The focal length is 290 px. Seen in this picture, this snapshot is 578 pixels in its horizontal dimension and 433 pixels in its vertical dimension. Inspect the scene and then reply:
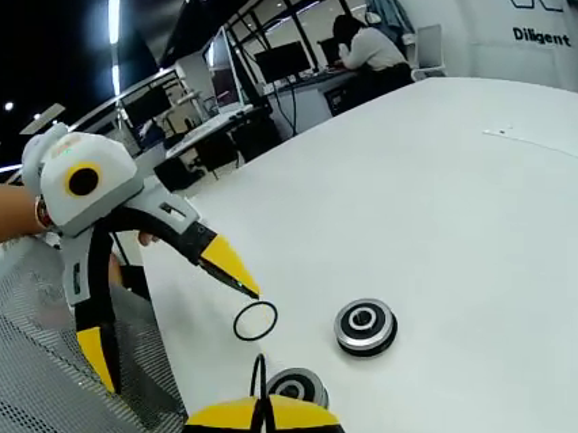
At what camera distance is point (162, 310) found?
0.31 metres

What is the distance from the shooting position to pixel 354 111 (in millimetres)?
780

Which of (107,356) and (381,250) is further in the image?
(381,250)

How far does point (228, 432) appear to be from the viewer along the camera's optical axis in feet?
0.21

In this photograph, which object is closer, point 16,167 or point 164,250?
point 164,250

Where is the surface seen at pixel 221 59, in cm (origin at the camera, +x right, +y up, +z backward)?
(-18.8, 49.7, -78.2)

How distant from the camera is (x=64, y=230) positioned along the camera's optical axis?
0.17 metres

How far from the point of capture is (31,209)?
0.23 meters

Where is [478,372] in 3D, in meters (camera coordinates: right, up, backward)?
(0.125, -0.090, -0.133)

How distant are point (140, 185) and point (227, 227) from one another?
9.02 inches

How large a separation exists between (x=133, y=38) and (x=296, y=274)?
4.58m

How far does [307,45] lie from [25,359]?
451.3 cm

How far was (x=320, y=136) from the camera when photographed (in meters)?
0.67

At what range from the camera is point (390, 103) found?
745 mm

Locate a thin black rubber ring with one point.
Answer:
[261, 372]

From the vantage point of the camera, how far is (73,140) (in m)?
0.16

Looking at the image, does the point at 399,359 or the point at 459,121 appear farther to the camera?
the point at 459,121

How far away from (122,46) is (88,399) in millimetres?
4691
